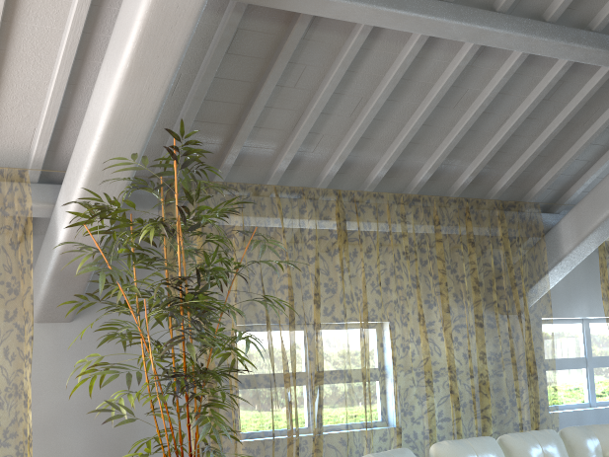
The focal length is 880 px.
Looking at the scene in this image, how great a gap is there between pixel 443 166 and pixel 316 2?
8.24 ft

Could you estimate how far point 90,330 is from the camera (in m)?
6.49

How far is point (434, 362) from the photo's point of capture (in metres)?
11.7

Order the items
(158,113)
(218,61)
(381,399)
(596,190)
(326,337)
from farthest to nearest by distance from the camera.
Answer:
(326,337), (381,399), (596,190), (218,61), (158,113)

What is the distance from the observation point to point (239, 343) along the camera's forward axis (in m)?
11.3

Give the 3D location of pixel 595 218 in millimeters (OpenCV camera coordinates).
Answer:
(2461, -83, 7357)

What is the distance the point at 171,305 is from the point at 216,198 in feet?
22.3

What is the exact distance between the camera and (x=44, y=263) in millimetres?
5938

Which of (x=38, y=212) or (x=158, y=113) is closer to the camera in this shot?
(x=158, y=113)

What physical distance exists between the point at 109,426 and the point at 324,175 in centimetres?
246

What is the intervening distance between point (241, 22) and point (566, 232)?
3.81 meters

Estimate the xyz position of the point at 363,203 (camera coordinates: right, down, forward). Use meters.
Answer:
(0.80, -0.33, 11.87)

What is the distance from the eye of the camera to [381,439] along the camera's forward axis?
36.2 ft

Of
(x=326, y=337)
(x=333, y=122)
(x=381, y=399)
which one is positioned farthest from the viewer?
(x=326, y=337)

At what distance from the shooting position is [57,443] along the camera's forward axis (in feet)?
20.5

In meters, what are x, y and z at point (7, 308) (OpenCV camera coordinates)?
(-3.93, 1.06, 11.63)

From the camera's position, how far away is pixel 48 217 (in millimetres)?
5863

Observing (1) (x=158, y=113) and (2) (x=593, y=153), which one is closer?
(1) (x=158, y=113)

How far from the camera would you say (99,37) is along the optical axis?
16.6 feet

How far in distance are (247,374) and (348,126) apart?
5.48 metres

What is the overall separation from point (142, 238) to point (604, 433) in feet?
9.58

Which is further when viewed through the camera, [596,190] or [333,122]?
[596,190]

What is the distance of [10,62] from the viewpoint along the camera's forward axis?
504cm
